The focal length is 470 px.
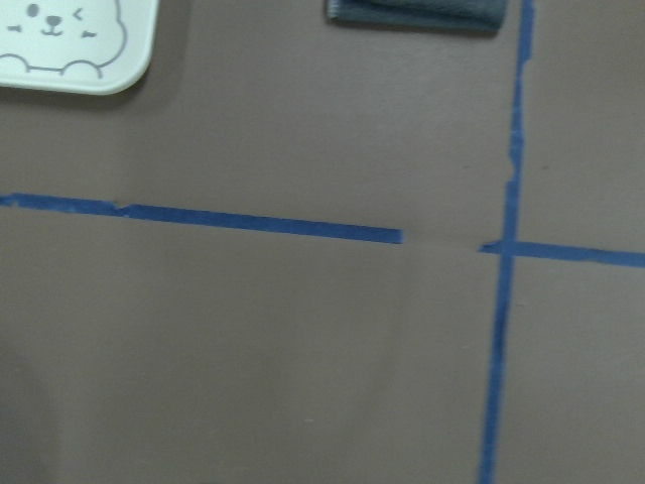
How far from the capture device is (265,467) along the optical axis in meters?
0.303

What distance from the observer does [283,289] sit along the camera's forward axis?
0.312m

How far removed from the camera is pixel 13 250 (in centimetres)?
31.2

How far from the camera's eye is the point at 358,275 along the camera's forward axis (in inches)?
12.34

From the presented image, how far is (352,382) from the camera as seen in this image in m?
0.308

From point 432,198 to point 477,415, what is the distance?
147 mm

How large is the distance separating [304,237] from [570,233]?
181mm

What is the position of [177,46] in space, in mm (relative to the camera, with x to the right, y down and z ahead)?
(-101, -135, 324)

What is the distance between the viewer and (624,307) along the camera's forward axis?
313 mm

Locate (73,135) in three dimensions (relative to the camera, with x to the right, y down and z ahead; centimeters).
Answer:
(-17.1, -7.2, 31.8)

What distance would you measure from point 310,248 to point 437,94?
0.138 metres

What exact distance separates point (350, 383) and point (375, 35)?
0.785ft

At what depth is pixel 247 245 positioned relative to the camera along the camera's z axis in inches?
12.36

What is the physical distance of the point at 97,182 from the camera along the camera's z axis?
1.035 feet

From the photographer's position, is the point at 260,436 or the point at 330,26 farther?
the point at 330,26

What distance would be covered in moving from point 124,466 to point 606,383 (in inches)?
12.66

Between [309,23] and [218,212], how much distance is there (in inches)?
5.77

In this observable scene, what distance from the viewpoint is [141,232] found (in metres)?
0.313

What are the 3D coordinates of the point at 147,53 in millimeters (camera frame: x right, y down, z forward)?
(-120, -127, 318)

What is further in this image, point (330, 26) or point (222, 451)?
point (330, 26)
